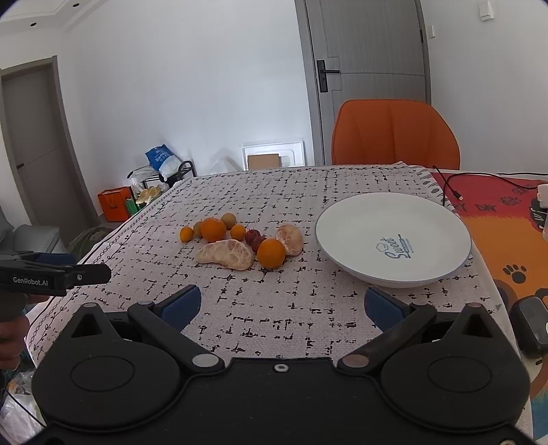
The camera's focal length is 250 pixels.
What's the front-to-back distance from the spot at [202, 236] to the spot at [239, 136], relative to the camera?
approximately 1.45 meters
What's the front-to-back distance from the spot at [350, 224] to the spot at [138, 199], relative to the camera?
approximately 1.68 meters
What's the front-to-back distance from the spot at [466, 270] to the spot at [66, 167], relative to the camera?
approximately 1.69 meters
